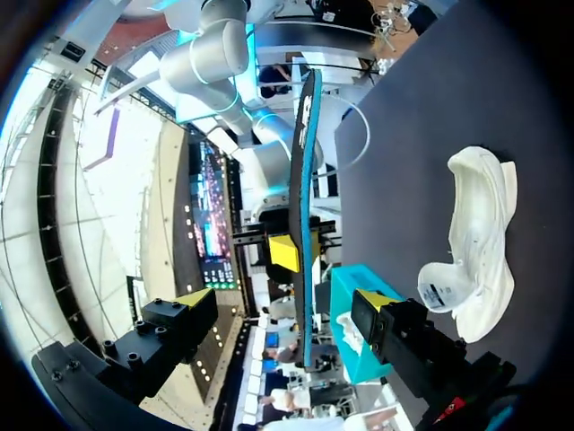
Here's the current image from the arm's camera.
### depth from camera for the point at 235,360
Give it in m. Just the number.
5.48

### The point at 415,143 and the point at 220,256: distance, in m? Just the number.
7.42

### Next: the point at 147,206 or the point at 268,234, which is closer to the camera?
point at 268,234

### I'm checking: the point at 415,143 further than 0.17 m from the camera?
Yep

